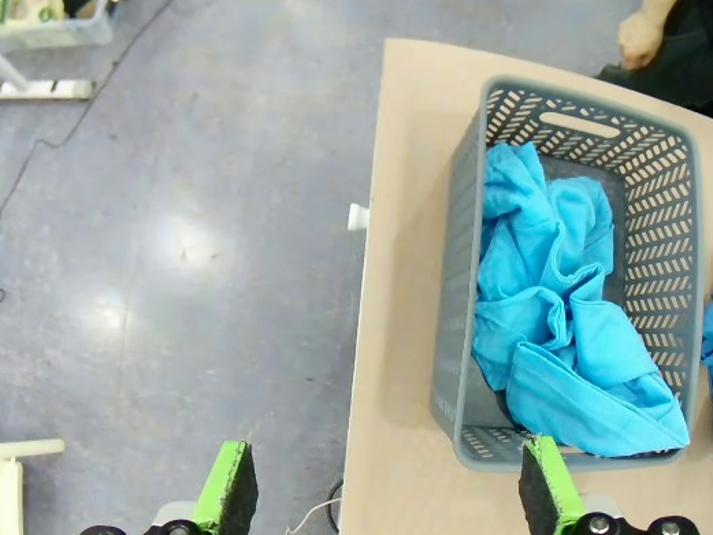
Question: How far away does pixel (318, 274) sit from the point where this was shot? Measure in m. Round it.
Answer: 1.32 meters

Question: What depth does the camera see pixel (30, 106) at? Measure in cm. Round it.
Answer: 134 centimeters

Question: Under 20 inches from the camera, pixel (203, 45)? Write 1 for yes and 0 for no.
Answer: 0

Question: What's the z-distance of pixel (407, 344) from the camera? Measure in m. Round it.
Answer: 0.46 meters

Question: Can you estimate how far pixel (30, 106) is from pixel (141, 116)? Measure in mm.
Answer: 442 millimeters

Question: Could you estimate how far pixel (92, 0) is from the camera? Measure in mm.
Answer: 1313 millimeters

